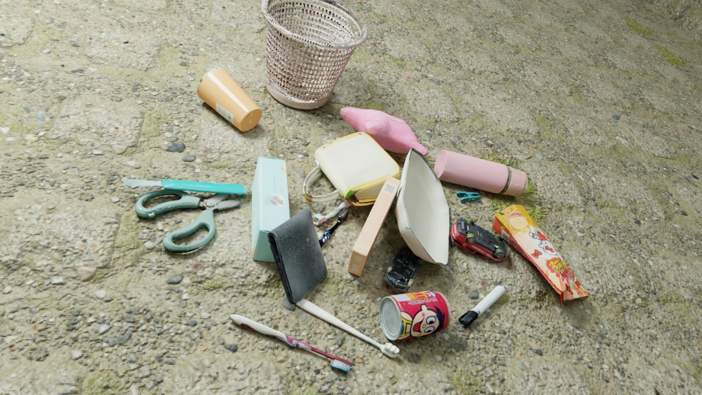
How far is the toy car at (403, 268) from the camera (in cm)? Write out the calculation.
Edge pixels: (411, 250), (391, 286)
Actual size ≈ 7.0 cm
Size in pixels = √((411 - 391)² + (286 - 250)²) = 41 px
Focal length ≈ 500 px
Depth = focal length × actual size / size in pixels = 500 × 7.0 / 41 = 85.4 cm
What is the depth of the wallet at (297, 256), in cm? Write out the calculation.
Edge pixels: (286, 220), (306, 295)
Actual size ≈ 11.8 cm
Size in pixels = √((306 - 286)² + (295 - 220)²) = 78 px
Depth = focal length × actual size / size in pixels = 500 × 11.8 / 78 = 75.6 cm
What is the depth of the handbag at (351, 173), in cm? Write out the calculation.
Edge pixels: (308, 174), (399, 173)
Actual size ≈ 17.3 cm
Size in pixels = √((399 - 308)² + (174 - 173)²) = 91 px
Depth = focal length × actual size / size in pixels = 500 × 17.3 / 91 = 95.1 cm
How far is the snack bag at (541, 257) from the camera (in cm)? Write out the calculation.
Edge pixels: (501, 210), (585, 297)
Actual size ≈ 22.9 cm
Size in pixels = √((585 - 501)² + (297 - 210)²) = 121 px
Depth = focal length × actual size / size in pixels = 500 × 22.9 / 121 = 94.6 cm
